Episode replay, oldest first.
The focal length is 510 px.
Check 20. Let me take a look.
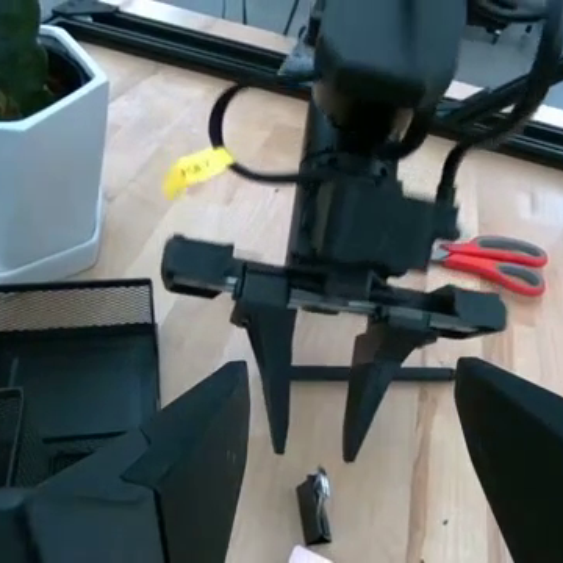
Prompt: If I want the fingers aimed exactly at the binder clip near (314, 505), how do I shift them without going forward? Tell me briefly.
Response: 0.1 inches left and 6.1 inches down in the gripper frame.

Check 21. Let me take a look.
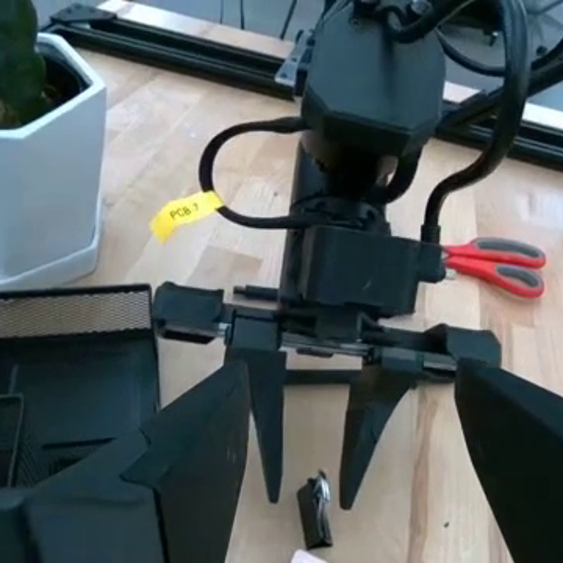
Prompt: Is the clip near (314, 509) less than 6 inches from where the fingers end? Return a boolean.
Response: false

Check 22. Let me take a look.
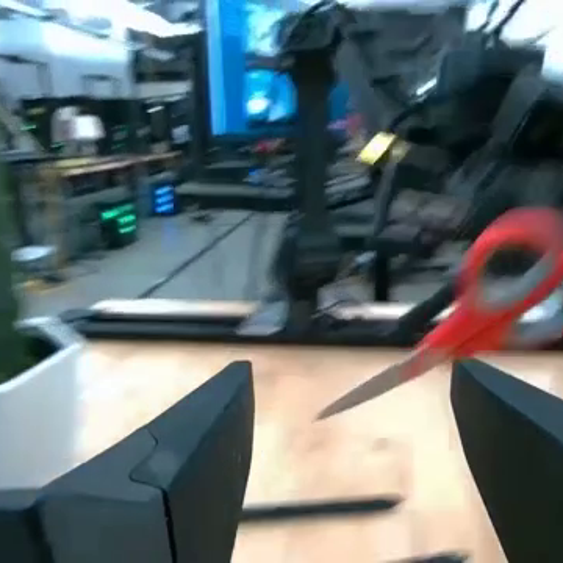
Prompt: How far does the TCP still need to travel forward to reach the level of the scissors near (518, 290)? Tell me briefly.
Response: That'd be 4.7 inches.

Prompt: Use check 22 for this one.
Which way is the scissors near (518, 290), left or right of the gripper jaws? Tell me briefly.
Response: Right, no doubt.

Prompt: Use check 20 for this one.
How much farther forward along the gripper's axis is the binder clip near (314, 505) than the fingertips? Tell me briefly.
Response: Estimated 5.0 inches.

